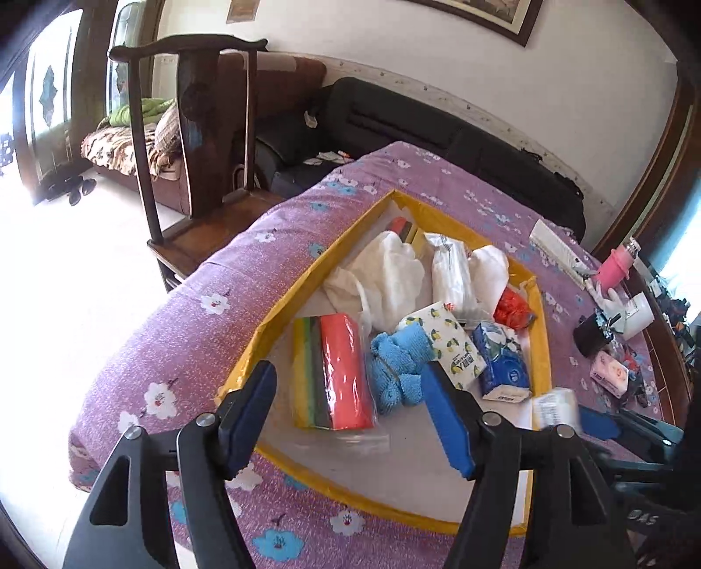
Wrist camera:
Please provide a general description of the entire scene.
The photograph shows an indoor room in which a table with a purple floral covering holds a shallow, yellow-rimmed container of assorted items, including cloths and small packages. Dark gripper fingers extend into view from the lower edge. Seating furniture stands behind the table, and bright light enters from the left and right sides.
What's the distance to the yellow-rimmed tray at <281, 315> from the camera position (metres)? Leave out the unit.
0.167
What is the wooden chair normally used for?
Sitting.
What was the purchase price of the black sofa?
The price of the sofa cannot be determined from the photograph.
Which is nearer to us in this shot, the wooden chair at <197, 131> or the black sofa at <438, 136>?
wooden chair
